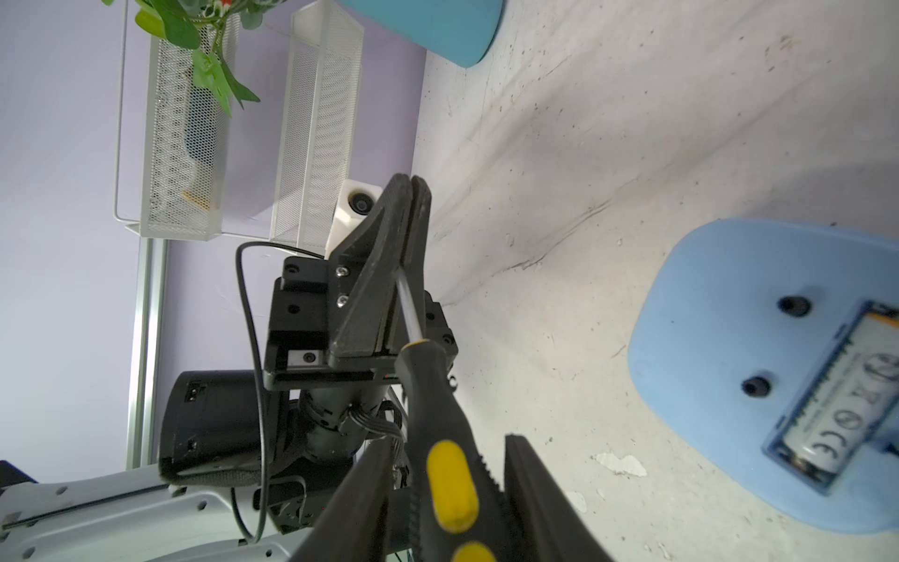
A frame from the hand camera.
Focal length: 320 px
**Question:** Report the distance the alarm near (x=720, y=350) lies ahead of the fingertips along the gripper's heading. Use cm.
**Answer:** 3.8 centimeters

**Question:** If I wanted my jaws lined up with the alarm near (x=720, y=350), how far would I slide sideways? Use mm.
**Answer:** right: 110 millimeters

